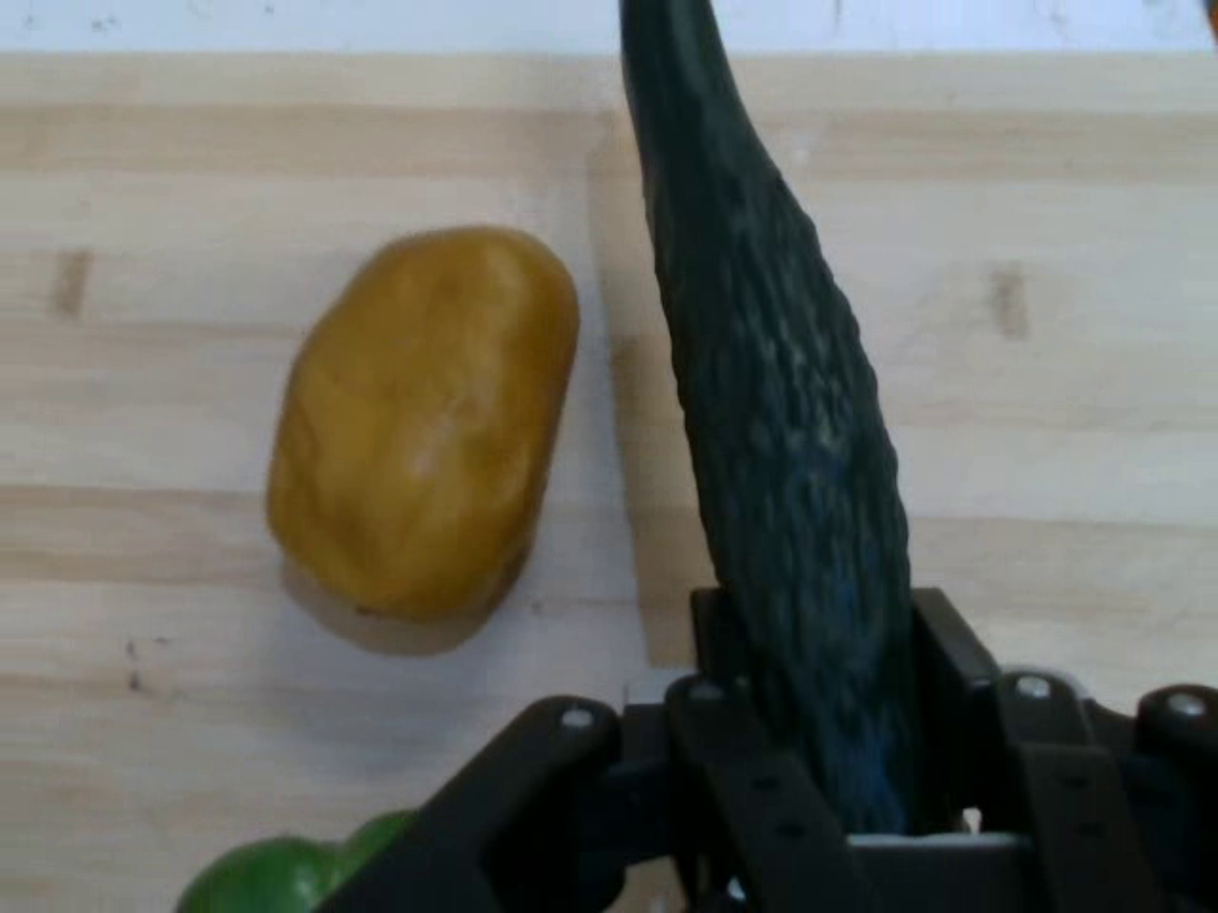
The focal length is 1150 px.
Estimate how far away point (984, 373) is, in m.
0.288
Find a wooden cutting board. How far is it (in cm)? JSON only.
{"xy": [1066, 379], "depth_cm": 28.7}
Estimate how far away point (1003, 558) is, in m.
0.270
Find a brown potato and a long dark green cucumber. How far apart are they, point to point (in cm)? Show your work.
Brown potato: at (421, 421), depth ≈ 23.4 cm
Long dark green cucumber: at (781, 417), depth ≈ 16.6 cm
Gap in the image plane ≈ 6.3 cm
Depth gap = 23.4 - 16.6 = 6.8 cm
Distance = √(gap in the image plane² + depth gap²) = √(6.3² + 6.8²) = 9.3 cm
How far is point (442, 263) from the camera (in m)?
0.247
